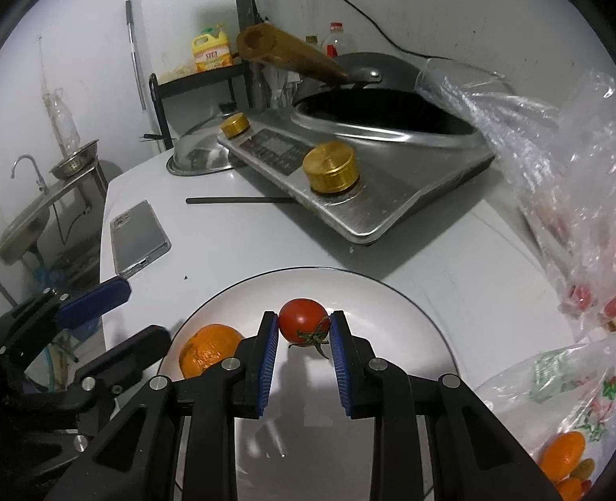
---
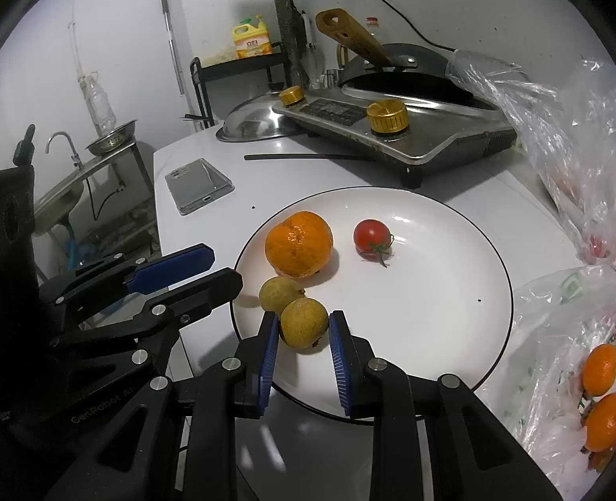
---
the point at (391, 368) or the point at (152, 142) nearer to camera the point at (391, 368)
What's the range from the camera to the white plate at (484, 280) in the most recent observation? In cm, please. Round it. 13 cm
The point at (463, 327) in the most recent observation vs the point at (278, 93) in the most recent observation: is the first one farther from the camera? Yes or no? no
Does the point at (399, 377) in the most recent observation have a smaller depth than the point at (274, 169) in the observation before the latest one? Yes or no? yes
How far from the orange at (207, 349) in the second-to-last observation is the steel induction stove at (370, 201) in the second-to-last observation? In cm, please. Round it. 14 cm
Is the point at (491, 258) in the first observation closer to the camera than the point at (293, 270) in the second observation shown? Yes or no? no
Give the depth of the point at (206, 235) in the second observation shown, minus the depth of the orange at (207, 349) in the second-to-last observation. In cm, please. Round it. 12 cm
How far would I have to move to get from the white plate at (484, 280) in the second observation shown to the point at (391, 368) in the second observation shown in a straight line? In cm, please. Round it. 11 cm
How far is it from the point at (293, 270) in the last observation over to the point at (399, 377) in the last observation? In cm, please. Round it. 9 cm
